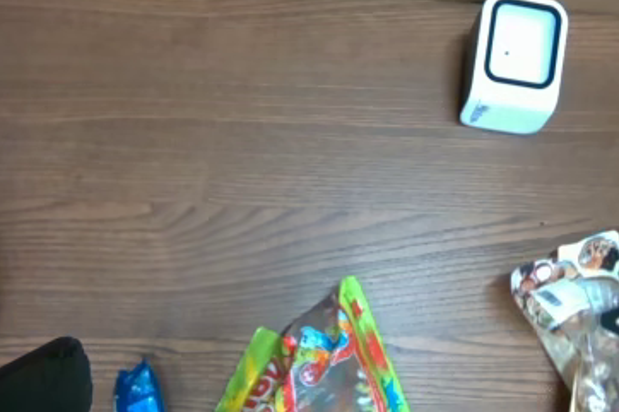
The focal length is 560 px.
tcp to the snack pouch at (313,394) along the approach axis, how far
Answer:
250 mm
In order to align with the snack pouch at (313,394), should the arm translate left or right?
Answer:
left
